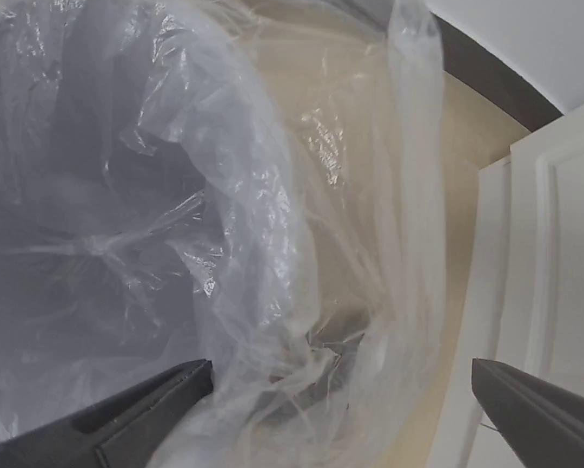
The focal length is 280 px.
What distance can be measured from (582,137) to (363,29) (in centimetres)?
41.0

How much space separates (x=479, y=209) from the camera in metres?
0.399

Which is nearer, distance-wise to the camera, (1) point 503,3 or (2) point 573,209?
(2) point 573,209

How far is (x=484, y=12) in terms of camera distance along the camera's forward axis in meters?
0.321

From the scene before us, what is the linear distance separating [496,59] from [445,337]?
0.511 meters

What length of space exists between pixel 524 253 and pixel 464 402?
21.1 centimetres

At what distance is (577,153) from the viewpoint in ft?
0.715

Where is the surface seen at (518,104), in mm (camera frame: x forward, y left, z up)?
(447, -479, 282)

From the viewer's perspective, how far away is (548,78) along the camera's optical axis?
359 millimetres

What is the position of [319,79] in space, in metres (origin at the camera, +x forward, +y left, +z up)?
(0.398, -0.037, 0.238)

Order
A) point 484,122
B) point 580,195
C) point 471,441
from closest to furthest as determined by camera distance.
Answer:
point 580,195
point 471,441
point 484,122

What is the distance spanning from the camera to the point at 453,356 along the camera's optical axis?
1.145 feet

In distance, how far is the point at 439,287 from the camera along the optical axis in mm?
364

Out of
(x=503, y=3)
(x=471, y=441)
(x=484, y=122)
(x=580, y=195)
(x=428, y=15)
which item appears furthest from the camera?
(x=484, y=122)

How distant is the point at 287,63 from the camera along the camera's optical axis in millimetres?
394

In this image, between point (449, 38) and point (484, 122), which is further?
point (484, 122)

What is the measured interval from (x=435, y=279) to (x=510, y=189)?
179 mm

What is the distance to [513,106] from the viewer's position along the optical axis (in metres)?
0.457

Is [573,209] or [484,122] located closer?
[573,209]

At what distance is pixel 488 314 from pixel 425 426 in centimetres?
18.3

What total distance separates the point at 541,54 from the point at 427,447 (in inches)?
27.32

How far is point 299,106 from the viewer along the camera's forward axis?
1.246 feet

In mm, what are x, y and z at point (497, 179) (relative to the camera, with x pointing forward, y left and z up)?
(369, -326, 88)
